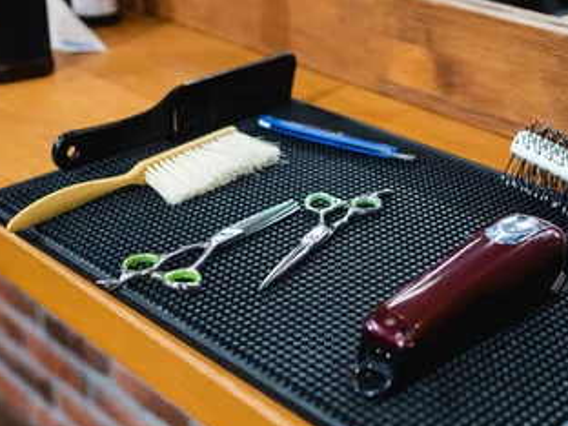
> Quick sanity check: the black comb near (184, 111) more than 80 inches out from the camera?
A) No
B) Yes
A
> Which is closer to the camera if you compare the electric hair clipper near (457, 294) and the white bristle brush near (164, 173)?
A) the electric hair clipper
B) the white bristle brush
A
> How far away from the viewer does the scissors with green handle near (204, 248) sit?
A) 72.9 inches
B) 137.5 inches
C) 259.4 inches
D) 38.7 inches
D
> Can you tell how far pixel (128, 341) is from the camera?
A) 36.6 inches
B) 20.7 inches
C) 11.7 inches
A
